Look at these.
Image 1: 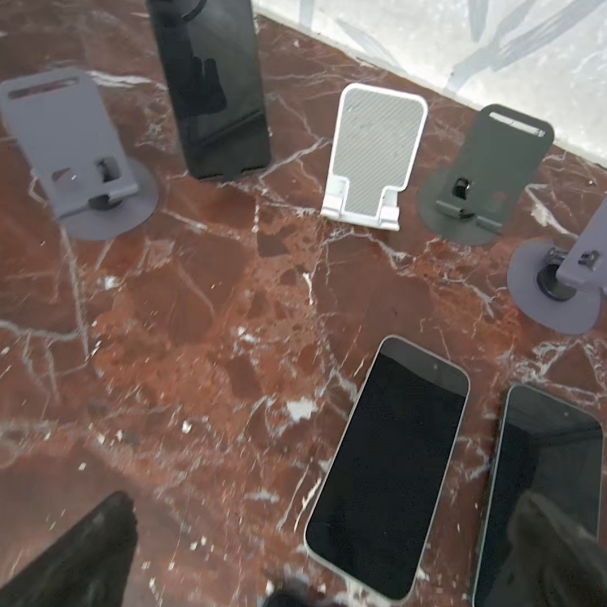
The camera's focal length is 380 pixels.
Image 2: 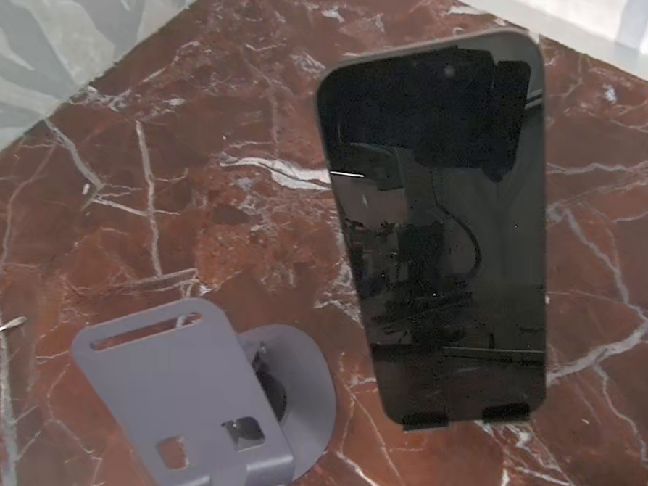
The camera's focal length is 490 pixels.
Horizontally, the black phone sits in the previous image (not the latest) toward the right.
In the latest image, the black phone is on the right.
